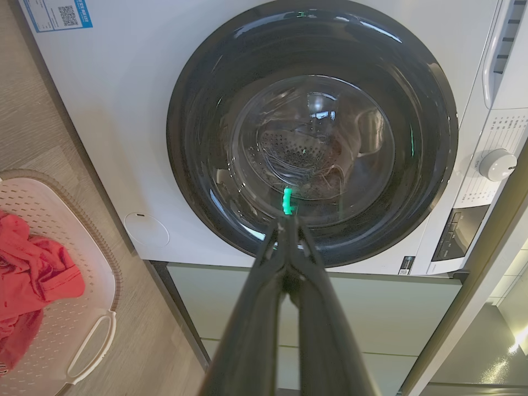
* **the control knob physical width:** 4.8 cm
* **range to the control knob:** 42.1 cm
